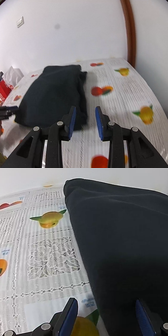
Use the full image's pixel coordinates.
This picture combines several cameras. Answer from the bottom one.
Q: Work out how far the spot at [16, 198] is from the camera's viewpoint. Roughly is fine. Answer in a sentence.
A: The spot at [16, 198] has a depth from the camera of 383 mm.
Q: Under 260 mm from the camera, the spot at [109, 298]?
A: Yes
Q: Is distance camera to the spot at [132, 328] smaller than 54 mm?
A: No
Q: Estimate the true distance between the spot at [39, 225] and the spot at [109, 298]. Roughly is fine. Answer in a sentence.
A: The estimated distance from the spot at [109, 298] to the spot at [39, 225] is 218 mm.
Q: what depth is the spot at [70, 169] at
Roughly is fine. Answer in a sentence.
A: In this image, the depth of the spot at [70, 169] is roughly 417 mm.
